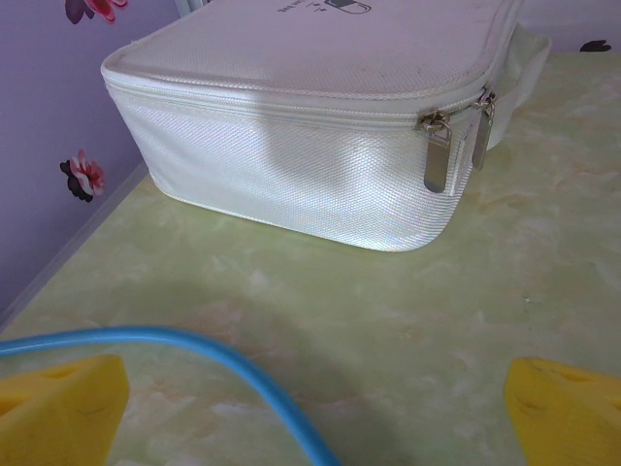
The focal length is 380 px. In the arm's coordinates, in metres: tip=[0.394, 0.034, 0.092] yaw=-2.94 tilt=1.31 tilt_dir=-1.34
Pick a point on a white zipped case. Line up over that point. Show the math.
White zipped case: pixel (320, 146)
Where the gripper would land: (336, 450)
Gap right in the image ≈ 0.001 m
Gap up in the image ≈ 0.106 m
Image right, in the arm's axes = (cos(yaw), sin(yaw)) = (cos(-2.94), sin(-2.94)) = (-0.980, -0.200)
Image up, in the arm's axes = (-sin(yaw), cos(yaw)) = (0.200, -0.980)
Move = gap right × image right + gap up × image up = 0.001 × (-0.980, -0.200) + 0.106 × (0.200, -0.980) = (0.020, -0.104) m
New position = tip + move = (0.394, 0.034) + (0.020, -0.104) = (0.414, -0.070) m
Distance to move = √(0.020² + (-0.104)²) = 0.106 m
Lined up before moving (within 0.02 m)? 0.106 ≥ 0.02, so no
